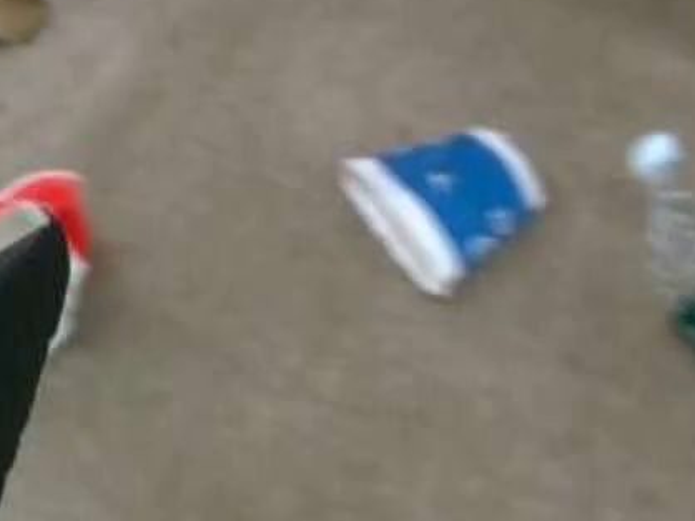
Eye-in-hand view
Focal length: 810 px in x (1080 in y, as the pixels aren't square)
What's the distance from my viewpoint to the point at (285,343) (cm)? Use a full sentence. Answer: In camera coordinates, the point at (285,343) has a depth of 50.5 cm.
Which is further into the scene, the point at (298,163) or the point at (295,443)? Use a full sentence. Answer: For the point at (298,163) versus the point at (295,443), the deeper object is the point at (298,163).
What's the straight distance from the point at (285,343) over to the point at (295,443) (cm)? Use a full sentence. Answer: The direct distance between the point at (285,343) and the point at (295,443) works out to 6.1 cm.
How far back from the lens is the point at (185,460) (cm)? Use a full sentence. Answer: The range from the camera to the point at (185,460) is 45.1 cm.
The point at (185,460) is how far from the point at (298,163) (cm)? Use a full sentence. Answer: A straight line from the point at (298,163) to the point at (185,460) would be 22.0 cm long.
Camera-to-point at (105,188) range (cm)? Tell me briefly. Answer: The camera depth at the point at (105,188) is 58.7 cm.
